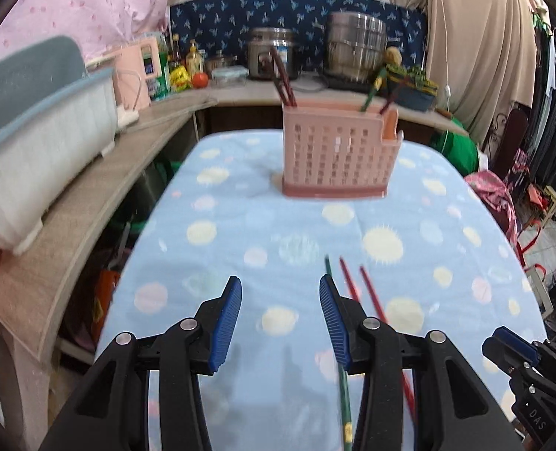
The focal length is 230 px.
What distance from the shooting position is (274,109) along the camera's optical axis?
0.784 m

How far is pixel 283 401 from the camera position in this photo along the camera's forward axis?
0.168 meters

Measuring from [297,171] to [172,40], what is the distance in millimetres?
1294

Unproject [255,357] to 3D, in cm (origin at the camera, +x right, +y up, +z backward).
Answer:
(-2.3, -13.2, -20.1)

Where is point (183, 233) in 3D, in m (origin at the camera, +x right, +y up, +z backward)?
(-0.136, -0.013, -0.312)

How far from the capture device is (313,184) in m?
0.350

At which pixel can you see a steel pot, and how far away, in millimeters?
(357, 42), 652 millimeters

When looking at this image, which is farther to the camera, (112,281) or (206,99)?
(206,99)

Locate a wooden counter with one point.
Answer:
(74, 202)

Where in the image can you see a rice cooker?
[272, 50]

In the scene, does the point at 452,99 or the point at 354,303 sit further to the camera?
the point at 452,99

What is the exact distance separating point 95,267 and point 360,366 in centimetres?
66.0

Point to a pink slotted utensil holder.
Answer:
(338, 151)

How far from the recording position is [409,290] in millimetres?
246

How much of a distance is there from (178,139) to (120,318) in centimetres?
66.8

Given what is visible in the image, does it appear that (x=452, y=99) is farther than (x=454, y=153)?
Yes

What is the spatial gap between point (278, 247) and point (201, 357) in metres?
0.235

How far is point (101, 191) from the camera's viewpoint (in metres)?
0.281

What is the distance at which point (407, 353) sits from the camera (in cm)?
6.4

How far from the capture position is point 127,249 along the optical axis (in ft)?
1.682

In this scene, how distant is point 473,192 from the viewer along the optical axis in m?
0.396
